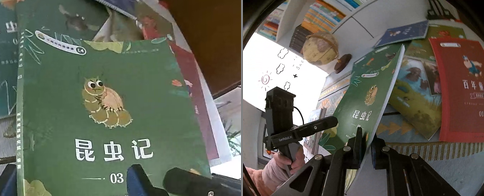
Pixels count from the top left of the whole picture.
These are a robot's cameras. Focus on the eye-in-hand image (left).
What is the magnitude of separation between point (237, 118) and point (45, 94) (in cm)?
177.9

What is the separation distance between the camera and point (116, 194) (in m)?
0.144

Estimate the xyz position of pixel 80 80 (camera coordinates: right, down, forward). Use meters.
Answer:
(-0.034, -0.015, 0.186)

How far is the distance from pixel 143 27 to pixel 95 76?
9.02 inches

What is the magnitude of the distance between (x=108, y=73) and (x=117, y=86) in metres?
0.016

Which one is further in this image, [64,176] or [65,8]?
[65,8]

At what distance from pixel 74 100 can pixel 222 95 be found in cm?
48.9

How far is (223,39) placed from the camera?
0.518 metres

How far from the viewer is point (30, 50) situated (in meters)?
0.171

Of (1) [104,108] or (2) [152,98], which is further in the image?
(2) [152,98]

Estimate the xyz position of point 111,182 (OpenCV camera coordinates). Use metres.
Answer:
(-0.005, 0.060, 0.147)

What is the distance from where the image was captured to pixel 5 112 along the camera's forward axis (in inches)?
6.82

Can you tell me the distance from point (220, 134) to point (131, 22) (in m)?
0.310

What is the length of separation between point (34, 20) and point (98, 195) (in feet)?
0.683

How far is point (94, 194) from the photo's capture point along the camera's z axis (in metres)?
0.135

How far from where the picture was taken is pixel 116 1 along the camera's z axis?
35.3 cm

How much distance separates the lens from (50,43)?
7.44 inches

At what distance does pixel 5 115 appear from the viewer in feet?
0.565

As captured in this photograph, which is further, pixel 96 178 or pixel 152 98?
pixel 152 98

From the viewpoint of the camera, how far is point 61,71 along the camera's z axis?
178 millimetres

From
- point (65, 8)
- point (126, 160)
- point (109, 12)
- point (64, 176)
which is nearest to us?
point (64, 176)

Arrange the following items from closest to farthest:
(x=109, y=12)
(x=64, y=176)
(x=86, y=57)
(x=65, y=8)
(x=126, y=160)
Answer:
1. (x=64, y=176)
2. (x=126, y=160)
3. (x=86, y=57)
4. (x=65, y=8)
5. (x=109, y=12)

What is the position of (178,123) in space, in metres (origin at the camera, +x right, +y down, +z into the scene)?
(0.054, 0.022, 0.195)
